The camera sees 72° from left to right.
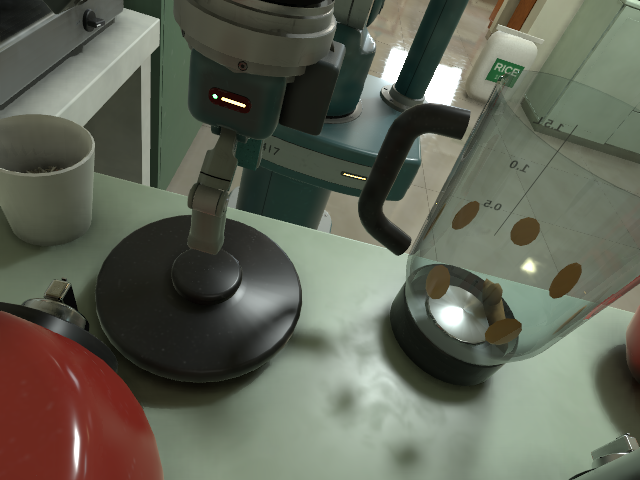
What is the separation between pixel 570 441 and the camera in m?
0.343

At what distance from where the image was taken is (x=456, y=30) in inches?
166.27

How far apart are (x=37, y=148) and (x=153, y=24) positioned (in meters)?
0.704

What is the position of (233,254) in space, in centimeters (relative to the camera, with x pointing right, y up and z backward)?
(-6.8, -1.1, -34.8)

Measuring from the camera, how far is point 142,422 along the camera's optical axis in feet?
0.537

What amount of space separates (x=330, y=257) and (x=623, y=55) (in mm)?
3012

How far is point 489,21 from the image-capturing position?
4.828 m

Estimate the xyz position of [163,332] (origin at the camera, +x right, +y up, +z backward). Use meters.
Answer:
(-0.102, -0.060, -0.287)

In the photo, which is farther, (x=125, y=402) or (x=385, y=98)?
(x=385, y=98)

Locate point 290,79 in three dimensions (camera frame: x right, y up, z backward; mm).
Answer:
(-13, 70, -193)

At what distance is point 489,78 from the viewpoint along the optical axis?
2.940 meters

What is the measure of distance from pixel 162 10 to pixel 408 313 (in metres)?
0.947

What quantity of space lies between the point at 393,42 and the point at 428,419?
363.2cm

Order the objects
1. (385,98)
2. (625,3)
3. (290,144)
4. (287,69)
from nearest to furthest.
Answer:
(287,69)
(290,144)
(385,98)
(625,3)

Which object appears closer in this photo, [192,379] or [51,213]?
[192,379]

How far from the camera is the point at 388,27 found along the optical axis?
3721mm

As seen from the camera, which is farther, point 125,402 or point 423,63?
point 423,63

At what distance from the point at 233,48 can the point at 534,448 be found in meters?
0.342

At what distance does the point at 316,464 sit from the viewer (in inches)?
11.02

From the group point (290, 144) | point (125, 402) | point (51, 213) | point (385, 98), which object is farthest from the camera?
point (385, 98)

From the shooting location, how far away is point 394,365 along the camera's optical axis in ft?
1.141

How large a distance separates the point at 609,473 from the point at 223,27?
0.246 metres

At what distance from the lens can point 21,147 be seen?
0.330 m
